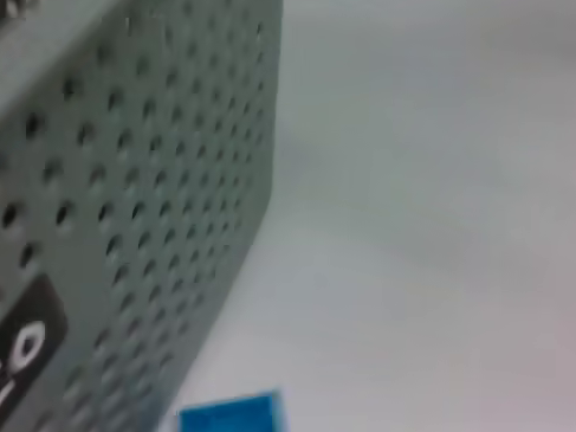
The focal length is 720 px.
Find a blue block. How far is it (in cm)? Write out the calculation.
Pixel: (231, 418)
Edges: (179, 411), (283, 411)
Size in the image = 283 - 179 = 104 px
True size ~ 3.3 cm
Distance = focal length * true size / size in the image = 720 * 3.3 / 104 = 22.8 cm
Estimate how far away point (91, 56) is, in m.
0.124
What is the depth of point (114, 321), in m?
0.163
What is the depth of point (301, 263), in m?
0.273
